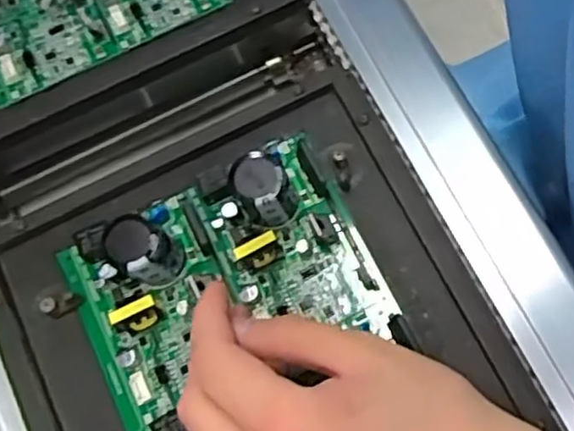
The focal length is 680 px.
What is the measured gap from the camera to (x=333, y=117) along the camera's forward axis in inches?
15.59

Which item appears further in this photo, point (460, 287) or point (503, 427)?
point (460, 287)

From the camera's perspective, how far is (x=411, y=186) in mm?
381

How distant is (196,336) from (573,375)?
50.6cm

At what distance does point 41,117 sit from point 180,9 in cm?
10.4

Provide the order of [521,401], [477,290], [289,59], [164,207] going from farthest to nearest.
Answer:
1. [289,59]
2. [164,207]
3. [477,290]
4. [521,401]

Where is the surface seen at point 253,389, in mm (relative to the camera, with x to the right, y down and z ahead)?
(-10, 60, 238)

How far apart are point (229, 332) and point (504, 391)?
0.506 ft

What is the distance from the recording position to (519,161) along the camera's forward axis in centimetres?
49.0

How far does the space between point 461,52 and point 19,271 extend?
112.1cm

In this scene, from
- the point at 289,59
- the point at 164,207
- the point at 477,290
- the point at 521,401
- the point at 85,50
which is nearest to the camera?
the point at 521,401

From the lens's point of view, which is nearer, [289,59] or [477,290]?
[477,290]

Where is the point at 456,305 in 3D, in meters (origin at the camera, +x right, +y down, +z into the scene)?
(0.092, 0.049, 0.356)

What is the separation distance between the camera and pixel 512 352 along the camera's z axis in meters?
0.341

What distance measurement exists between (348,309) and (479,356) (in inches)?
2.91

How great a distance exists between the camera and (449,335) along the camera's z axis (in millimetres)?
350

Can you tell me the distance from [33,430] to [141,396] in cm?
5.9

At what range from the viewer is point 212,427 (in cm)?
24.6

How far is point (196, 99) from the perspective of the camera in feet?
1.651

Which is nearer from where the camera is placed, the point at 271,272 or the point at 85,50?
the point at 271,272

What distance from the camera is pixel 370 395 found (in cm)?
23.5

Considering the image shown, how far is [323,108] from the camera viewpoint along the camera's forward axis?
0.400 metres

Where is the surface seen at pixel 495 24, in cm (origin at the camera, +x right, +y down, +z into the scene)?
(39.6, -36.3, 123.3)
